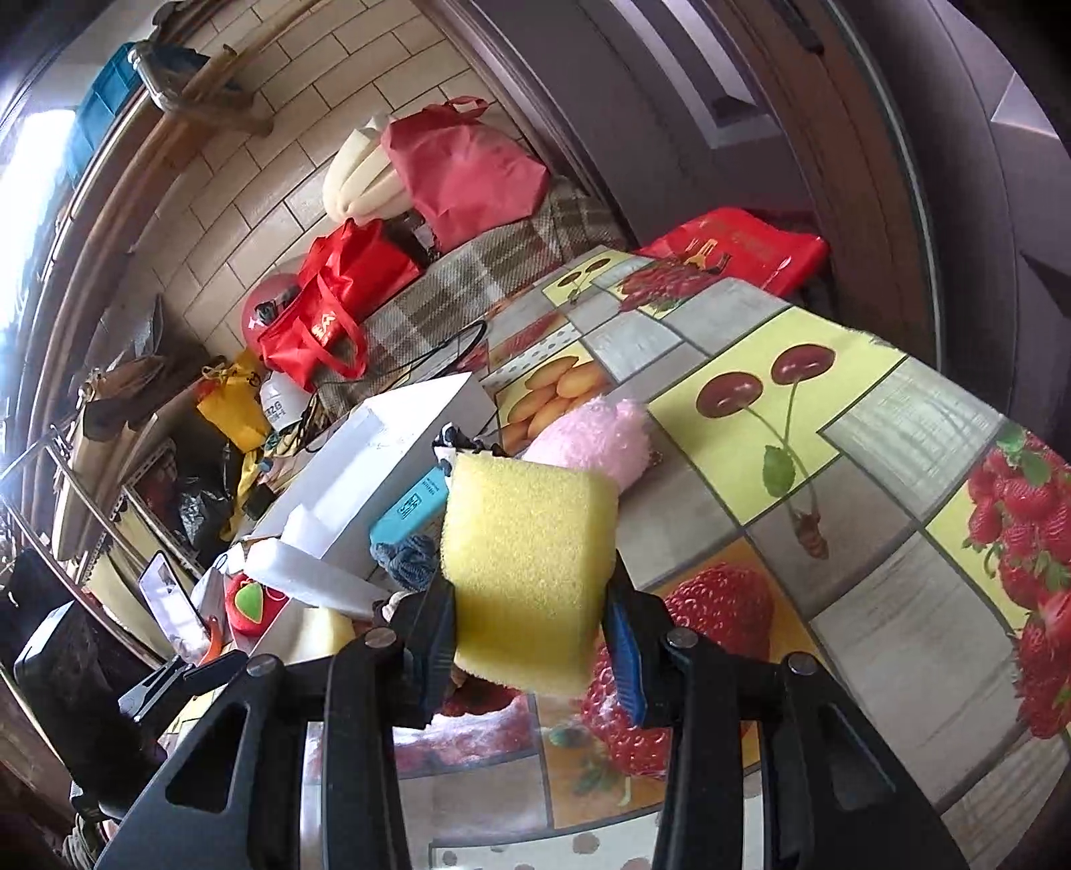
Q1. From this photo, how wide is the yellow sponge? I need it in mm.
A1. 41 mm

Q2. Which of the yellow sponge or the fluffy pink plush ball is the shorter distance from the camera?
A2. the yellow sponge

